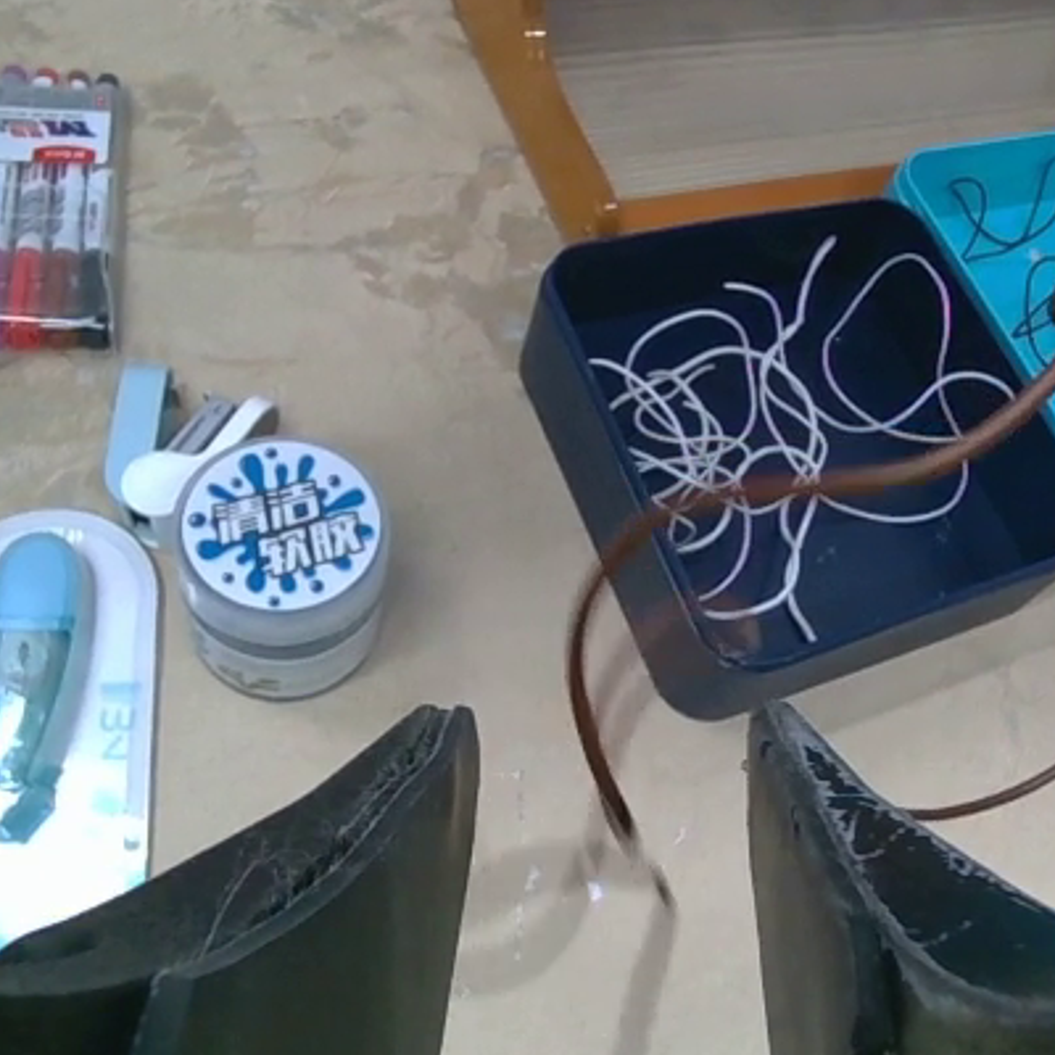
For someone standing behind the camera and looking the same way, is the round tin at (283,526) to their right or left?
left

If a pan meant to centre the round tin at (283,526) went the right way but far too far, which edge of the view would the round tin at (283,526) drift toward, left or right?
right

